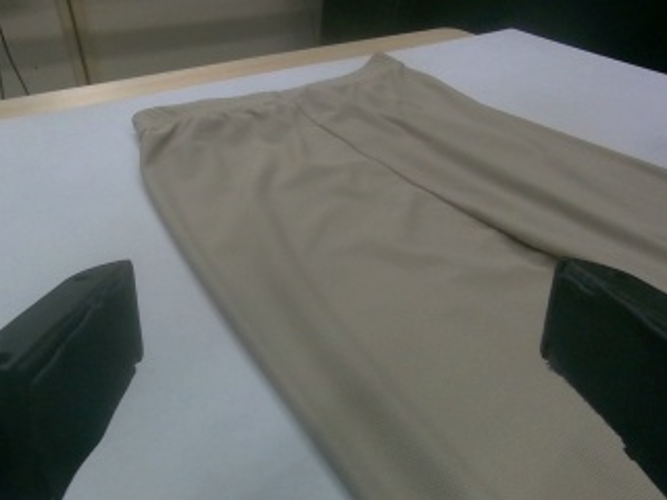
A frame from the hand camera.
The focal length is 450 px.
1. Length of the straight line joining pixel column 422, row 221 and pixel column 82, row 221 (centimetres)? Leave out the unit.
19.4
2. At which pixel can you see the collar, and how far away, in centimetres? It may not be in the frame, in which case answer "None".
None
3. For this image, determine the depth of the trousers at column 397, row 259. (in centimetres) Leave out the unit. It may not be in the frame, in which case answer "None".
24.5
